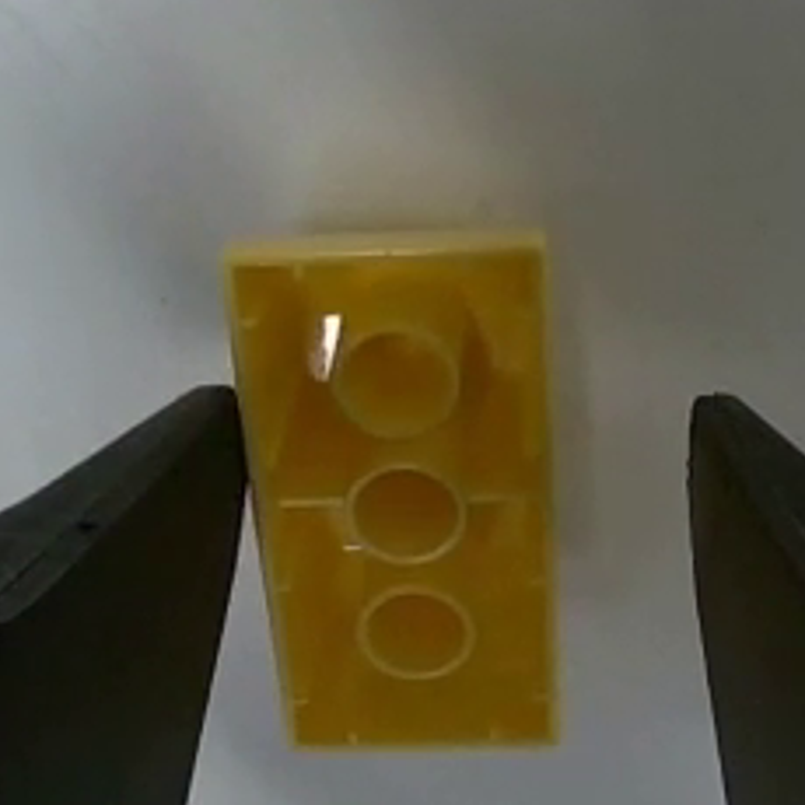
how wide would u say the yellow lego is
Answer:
3.0 centimeters.
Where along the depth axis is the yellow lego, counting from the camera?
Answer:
13.7 centimeters.
